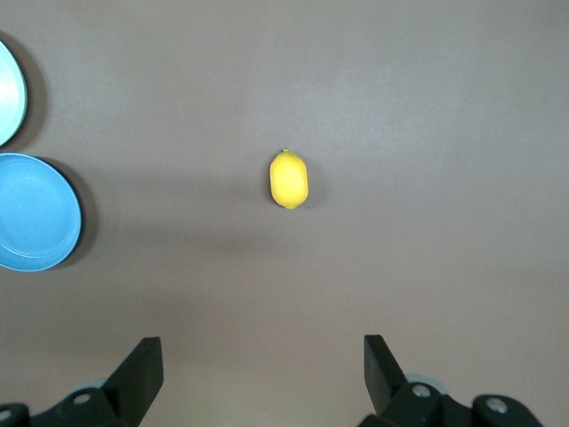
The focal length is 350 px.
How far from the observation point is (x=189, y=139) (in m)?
0.55

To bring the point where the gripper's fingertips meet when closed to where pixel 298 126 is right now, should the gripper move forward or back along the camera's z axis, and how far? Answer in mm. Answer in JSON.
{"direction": "forward", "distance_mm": 382}

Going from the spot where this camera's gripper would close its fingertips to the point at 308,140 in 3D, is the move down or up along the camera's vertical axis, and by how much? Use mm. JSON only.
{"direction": "up", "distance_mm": 179}

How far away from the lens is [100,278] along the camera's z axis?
0.61 metres

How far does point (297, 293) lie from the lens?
60.1 centimetres

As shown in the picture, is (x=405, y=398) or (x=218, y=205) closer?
(x=405, y=398)

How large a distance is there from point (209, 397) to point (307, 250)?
34.4 centimetres

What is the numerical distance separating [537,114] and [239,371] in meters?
0.66

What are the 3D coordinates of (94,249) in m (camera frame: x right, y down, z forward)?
(-0.334, 0.060, 0.595)

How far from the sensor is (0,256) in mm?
587

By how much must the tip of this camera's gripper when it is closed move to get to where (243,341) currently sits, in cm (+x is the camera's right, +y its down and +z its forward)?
(-6.8, 16.9, 45.9)

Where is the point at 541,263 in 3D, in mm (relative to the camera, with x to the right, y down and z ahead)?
(434, 83, 580)

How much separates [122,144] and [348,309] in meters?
0.47

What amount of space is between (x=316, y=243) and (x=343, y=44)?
315 mm

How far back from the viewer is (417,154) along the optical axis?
549mm

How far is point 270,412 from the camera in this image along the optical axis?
2.136ft

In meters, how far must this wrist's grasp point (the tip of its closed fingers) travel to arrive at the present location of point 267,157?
0.42

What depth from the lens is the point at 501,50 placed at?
1.693 ft

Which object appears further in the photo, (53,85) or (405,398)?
(53,85)

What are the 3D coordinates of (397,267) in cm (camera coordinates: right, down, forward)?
(19.0, 9.0, 58.7)

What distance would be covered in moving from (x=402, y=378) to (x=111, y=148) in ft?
1.89

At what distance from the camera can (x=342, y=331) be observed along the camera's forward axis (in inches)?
24.15

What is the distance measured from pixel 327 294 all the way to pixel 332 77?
0.36 m

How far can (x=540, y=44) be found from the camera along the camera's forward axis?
51.3cm
